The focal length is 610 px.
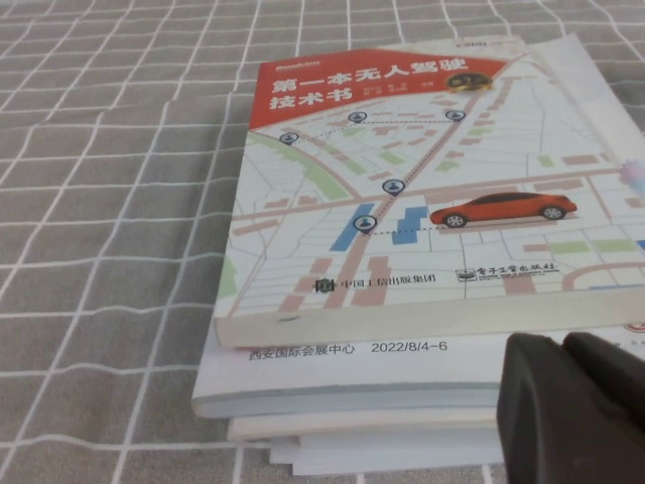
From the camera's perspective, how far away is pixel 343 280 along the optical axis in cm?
23.9

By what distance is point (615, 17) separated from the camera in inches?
22.34

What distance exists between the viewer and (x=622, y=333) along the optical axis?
226 millimetres

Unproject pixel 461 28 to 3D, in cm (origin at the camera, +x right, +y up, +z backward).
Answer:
(13.5, 20.6, -57.3)

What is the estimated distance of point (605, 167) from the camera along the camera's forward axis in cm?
27.6

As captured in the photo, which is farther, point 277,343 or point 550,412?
point 277,343

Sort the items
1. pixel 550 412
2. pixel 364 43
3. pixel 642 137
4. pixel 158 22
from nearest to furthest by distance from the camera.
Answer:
pixel 550 412 < pixel 642 137 < pixel 364 43 < pixel 158 22

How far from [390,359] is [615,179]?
0.131m

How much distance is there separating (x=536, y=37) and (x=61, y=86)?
42.0 centimetres

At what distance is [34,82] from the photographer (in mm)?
552

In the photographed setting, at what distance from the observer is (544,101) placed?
32.8 centimetres

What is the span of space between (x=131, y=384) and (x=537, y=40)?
1.479 feet

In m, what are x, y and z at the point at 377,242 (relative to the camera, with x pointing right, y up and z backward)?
(0.026, 0.003, -0.254)

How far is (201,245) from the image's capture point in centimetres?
35.3

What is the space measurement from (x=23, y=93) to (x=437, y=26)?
37.9 centimetres

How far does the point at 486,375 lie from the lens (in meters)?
0.217

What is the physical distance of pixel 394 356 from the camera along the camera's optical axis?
22.8cm

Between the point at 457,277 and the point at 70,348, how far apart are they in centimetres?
19.0

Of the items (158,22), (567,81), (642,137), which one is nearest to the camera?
(642,137)

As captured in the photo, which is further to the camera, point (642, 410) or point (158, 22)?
point (158, 22)

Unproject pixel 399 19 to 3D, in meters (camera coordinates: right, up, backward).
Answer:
(0.081, 0.226, -0.602)

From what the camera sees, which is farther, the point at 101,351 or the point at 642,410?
the point at 101,351

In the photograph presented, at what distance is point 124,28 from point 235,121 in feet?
0.865
